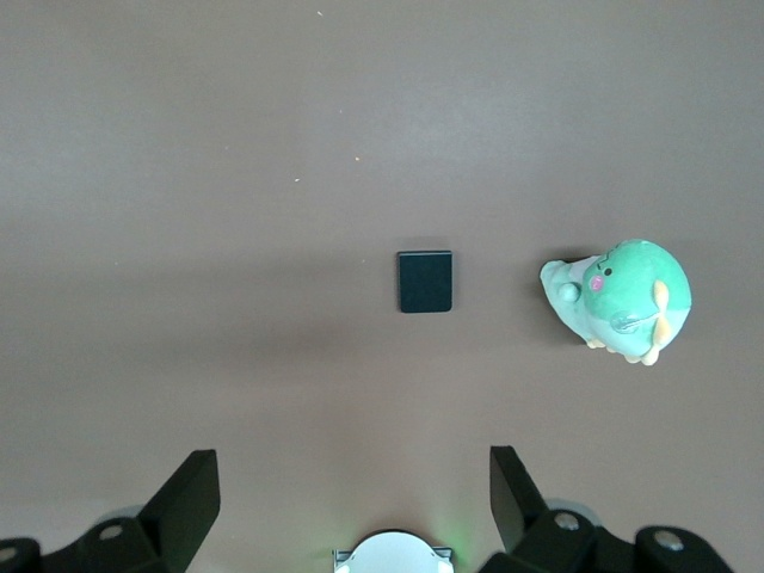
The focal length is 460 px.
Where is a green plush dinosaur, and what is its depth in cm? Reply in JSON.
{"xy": [620, 300], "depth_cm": 46.8}
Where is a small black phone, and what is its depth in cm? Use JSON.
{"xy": [424, 279], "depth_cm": 62.2}
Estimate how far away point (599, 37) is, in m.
0.564
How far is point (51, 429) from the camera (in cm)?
68.2
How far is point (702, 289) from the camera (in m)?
0.634
